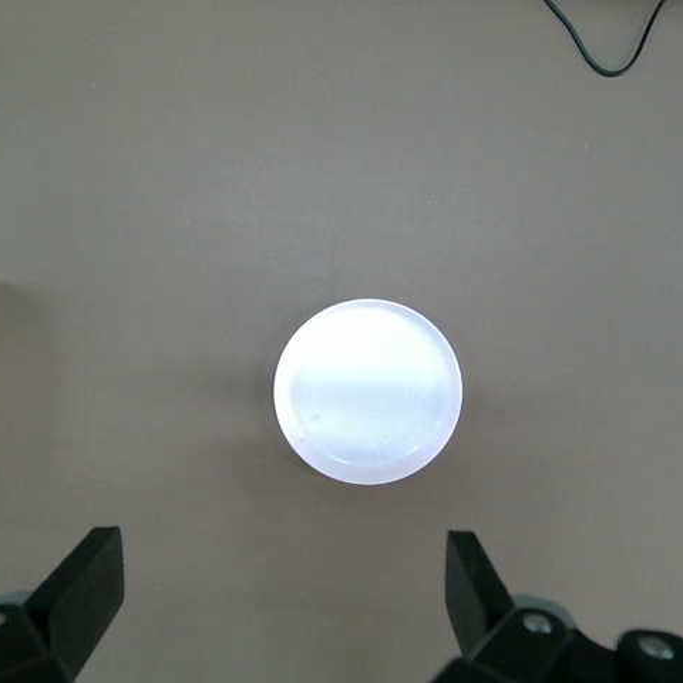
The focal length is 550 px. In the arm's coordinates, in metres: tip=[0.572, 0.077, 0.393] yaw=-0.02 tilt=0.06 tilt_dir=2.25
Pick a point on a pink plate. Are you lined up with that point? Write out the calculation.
Pink plate: pixel (367, 392)
Going straight down, the gripper lands at: (328, 377)
Offset right in the picture ~ 0.039 m
Offset up in the picture ~ -0.015 m
Picture right, in the arm's axes = (cos(yaw), sin(yaw)) = (cos(-0.02), sin(-0.02)) = (1.000, -0.020)
Picture up, in the arm's axes = (-sin(yaw), cos(yaw)) = (0.020, 1.000)
Move = offset right * picture right + offset up * picture up = 0.039 * (1.000, -0.020) + (-0.015) * (0.020, 1.000) = (0.039, -0.016) m
Target = tip + move = (0.572, 0.077) + (0.039, -0.016) = (0.611, 0.061) m
Distance to move = sqrt(0.039**2 + (-0.016)**2) = 0.042 m
Lined up (within 0.02 m)? 0.042 >= 0.02, so no
